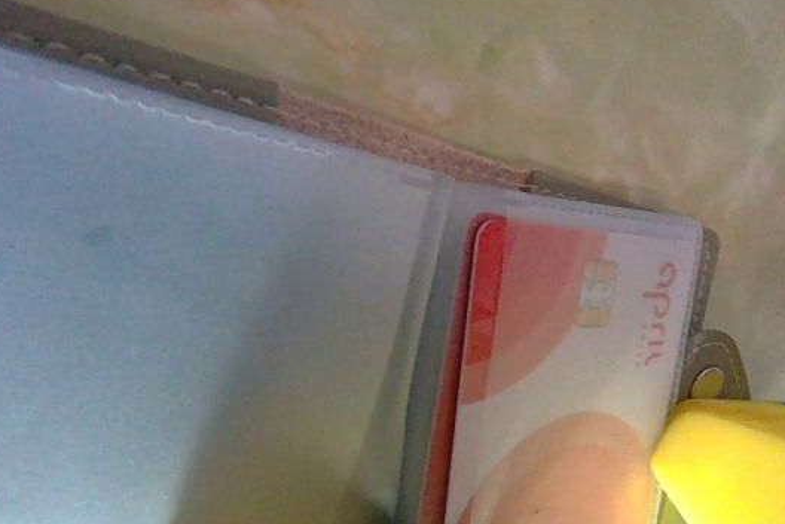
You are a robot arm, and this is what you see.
What is the depth of the card holder at (179, 352) relative to the pale card at (565, 425), as seen from the camera: closer or farther? Answer in JSON.

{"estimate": "closer"}

Does shifting the card holder at (179, 352) leftward increase its distance from the gripper? Answer in JSON.

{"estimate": true}

The gripper should back off from the pale card at (565, 425); which way should it move sideways? Answer in JSON.

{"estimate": "left"}

